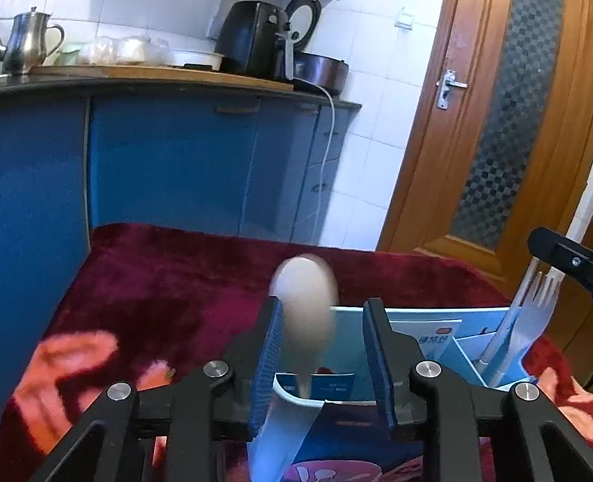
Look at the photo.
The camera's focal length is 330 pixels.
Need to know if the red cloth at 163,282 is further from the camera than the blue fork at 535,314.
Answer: Yes
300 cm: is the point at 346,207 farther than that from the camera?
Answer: No
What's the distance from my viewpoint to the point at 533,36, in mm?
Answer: 912
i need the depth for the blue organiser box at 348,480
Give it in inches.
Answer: 5.7
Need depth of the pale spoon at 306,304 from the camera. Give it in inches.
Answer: 5.1
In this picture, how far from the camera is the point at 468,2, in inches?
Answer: 38.6
